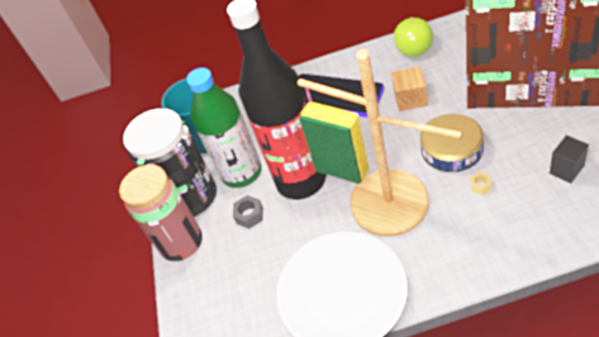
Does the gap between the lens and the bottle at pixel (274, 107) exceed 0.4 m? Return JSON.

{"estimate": true}

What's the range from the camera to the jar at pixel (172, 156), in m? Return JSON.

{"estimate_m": 0.770}

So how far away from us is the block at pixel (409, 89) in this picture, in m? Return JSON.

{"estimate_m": 0.876}

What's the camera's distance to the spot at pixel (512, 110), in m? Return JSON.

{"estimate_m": 0.865}

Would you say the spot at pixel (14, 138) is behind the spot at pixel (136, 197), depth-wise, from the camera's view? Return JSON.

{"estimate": true}

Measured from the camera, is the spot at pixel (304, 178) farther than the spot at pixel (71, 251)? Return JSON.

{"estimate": false}

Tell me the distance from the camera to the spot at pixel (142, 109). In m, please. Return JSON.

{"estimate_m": 2.445}

